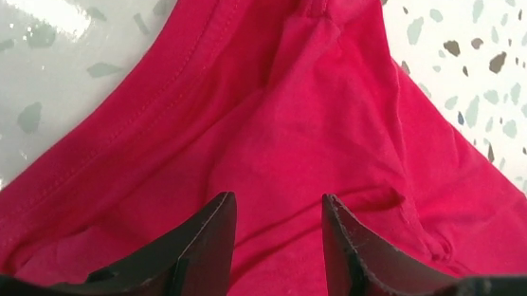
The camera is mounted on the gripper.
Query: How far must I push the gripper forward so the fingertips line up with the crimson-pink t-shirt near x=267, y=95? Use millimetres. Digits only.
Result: 66
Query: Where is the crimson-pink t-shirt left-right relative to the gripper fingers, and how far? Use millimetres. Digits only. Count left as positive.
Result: +7
